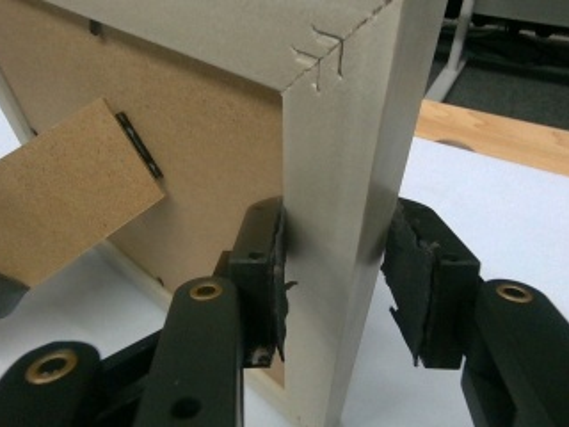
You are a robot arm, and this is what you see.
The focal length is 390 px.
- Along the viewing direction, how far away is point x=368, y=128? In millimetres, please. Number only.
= 69
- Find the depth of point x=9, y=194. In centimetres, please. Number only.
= 17.0
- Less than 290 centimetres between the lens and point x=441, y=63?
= yep
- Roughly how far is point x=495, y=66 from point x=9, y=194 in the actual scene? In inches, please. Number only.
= 74.2
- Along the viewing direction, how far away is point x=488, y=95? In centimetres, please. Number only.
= 147.9
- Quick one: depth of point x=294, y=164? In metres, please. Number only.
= 0.084
